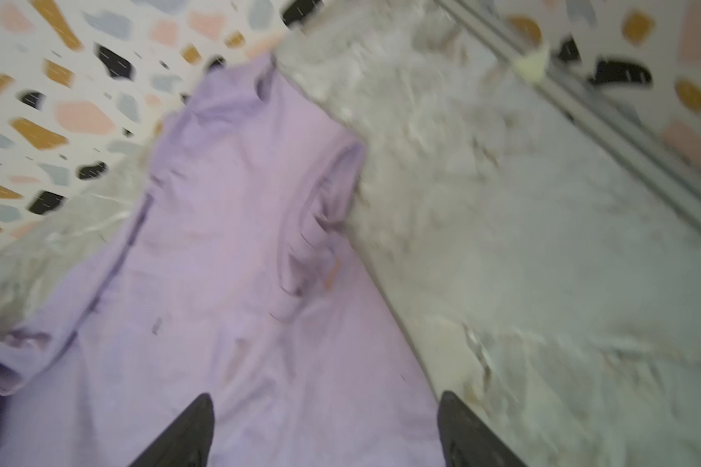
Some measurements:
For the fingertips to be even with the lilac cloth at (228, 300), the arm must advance 6.4 in.
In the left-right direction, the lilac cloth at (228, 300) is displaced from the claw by 3.7 in left.
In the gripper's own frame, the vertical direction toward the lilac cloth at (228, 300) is down.
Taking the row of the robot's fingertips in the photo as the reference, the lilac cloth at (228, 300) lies above it.
